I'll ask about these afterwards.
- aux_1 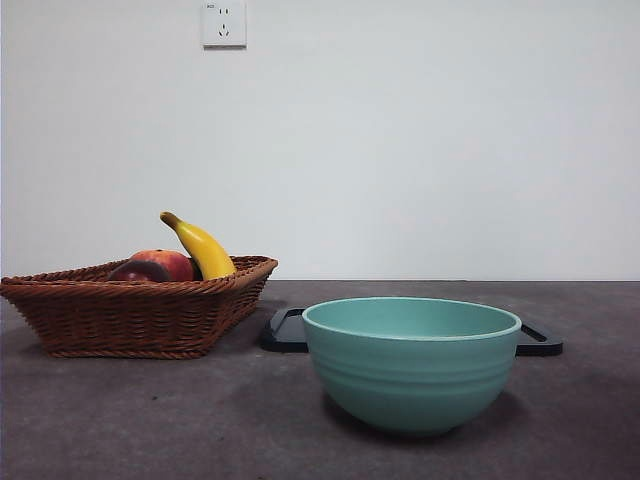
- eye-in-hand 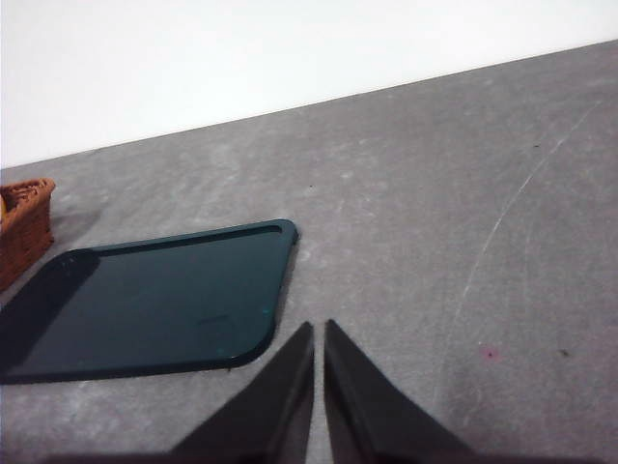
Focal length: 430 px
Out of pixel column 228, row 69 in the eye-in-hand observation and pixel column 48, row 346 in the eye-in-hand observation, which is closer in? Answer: pixel column 48, row 346 in the eye-in-hand observation
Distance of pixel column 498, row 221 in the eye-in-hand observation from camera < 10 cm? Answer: nope
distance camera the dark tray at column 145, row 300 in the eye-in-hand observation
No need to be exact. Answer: approximately 36 cm
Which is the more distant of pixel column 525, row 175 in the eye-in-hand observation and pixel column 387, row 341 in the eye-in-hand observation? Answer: pixel column 525, row 175 in the eye-in-hand observation
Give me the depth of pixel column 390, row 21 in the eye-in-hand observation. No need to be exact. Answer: approximately 64 cm
